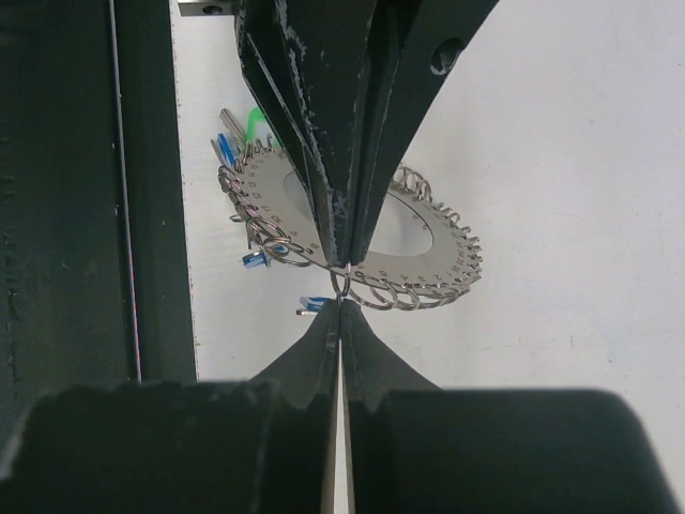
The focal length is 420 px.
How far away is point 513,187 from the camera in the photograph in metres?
0.30

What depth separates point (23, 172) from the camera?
0.792 feet

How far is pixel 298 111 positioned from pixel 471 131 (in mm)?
211

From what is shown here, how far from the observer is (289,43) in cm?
8.6

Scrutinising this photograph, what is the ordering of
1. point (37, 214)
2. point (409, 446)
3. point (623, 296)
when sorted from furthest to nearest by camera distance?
1. point (623, 296)
2. point (37, 214)
3. point (409, 446)

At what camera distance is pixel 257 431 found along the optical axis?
0.03 meters

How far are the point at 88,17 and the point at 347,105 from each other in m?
0.25

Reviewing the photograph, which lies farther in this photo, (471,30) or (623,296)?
(623,296)

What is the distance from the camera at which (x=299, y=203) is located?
202 millimetres

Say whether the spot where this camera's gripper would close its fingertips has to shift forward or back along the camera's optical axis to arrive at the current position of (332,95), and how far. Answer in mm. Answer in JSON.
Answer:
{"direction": "back", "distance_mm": 52}

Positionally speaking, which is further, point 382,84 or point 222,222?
point 222,222

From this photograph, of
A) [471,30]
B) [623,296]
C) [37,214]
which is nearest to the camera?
[471,30]

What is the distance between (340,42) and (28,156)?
0.792 feet

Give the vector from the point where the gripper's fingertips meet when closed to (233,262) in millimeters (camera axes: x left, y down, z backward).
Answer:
(68, -18, -115)

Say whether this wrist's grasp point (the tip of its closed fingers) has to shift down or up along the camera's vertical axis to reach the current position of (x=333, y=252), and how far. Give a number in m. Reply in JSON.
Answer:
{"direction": "up", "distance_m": 0.021}

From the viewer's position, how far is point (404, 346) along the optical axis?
0.928 feet

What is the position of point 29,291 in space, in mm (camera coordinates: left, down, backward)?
(182, 17, -239)

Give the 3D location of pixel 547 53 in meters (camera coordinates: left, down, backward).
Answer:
(-0.156, -0.160, -0.316)

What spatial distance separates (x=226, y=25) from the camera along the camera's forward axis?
0.888 feet

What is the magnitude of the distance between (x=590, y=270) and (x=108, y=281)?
33.4 centimetres

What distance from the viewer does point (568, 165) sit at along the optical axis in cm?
31.5

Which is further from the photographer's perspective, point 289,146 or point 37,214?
point 37,214

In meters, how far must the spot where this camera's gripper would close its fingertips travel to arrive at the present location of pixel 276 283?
0.13

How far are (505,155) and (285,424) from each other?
306 mm

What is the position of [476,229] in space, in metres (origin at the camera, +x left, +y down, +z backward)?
(-0.095, -0.024, -0.297)

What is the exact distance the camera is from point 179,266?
10.20 inches

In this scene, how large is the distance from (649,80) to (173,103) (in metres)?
0.36
